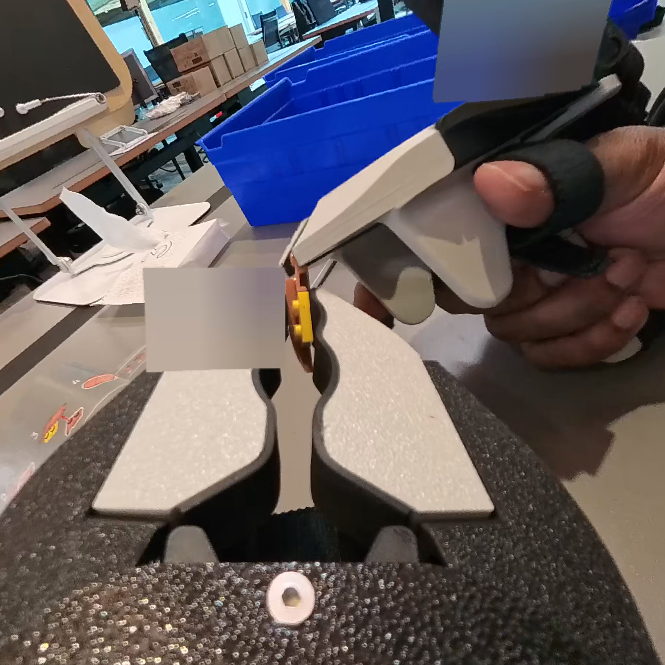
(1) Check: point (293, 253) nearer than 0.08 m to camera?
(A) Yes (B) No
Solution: B
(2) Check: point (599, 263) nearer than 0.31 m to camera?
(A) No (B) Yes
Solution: B
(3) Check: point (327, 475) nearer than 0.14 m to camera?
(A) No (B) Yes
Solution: B
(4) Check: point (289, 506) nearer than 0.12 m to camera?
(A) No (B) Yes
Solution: A
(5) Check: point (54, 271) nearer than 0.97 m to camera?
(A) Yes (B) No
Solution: B
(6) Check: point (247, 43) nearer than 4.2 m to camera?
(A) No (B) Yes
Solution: B
